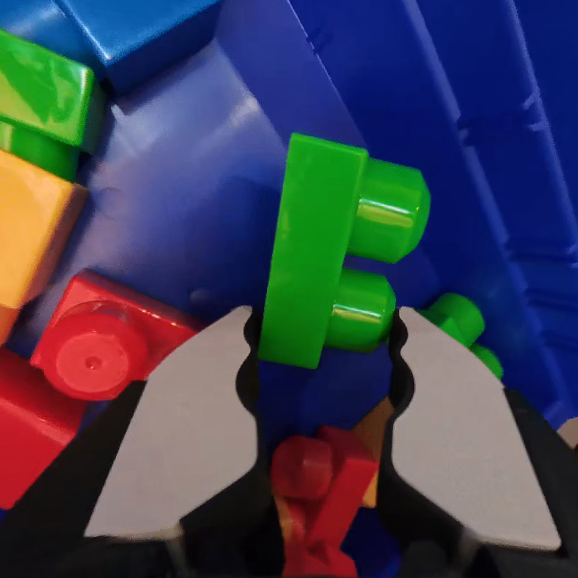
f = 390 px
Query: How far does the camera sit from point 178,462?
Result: ~71 mm
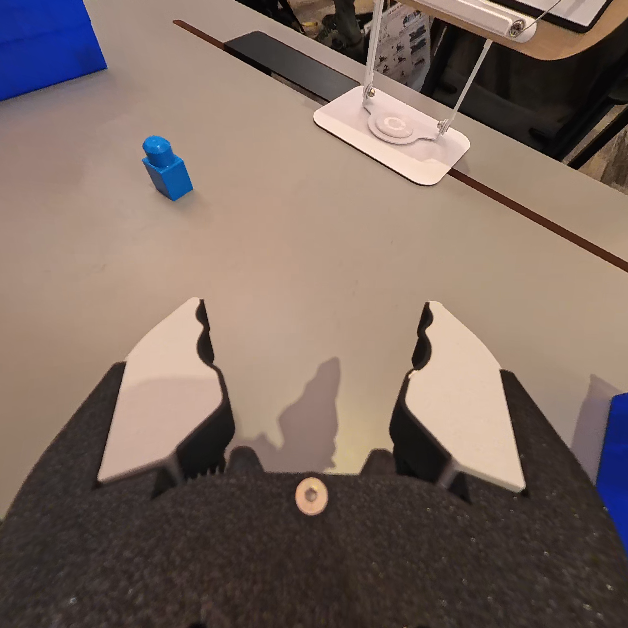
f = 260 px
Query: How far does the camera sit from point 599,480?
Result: ~228 mm
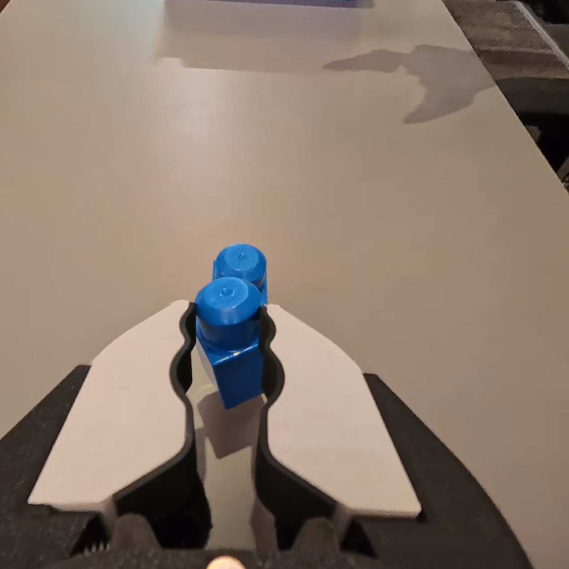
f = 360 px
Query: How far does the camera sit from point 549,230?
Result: ~335 mm
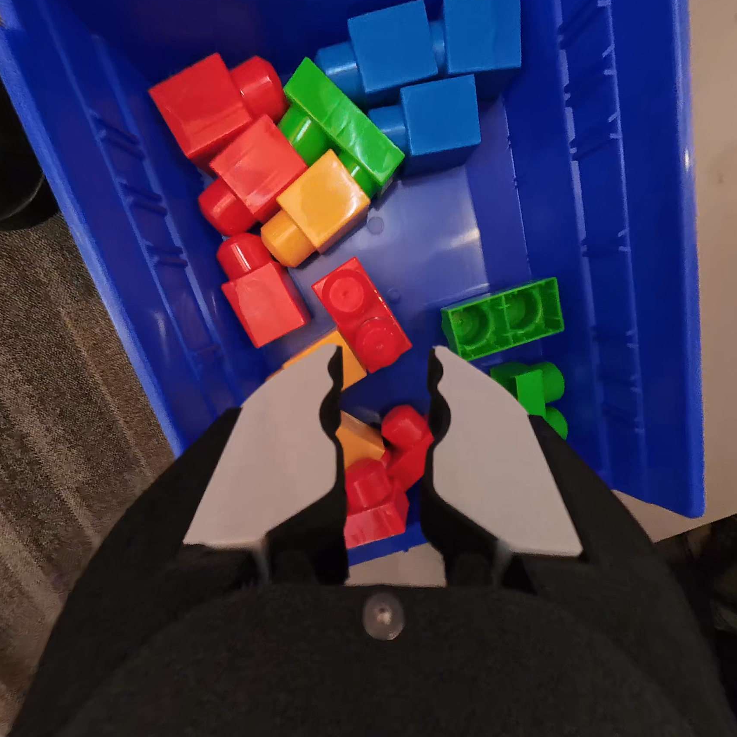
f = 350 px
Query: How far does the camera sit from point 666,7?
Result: ~115 mm
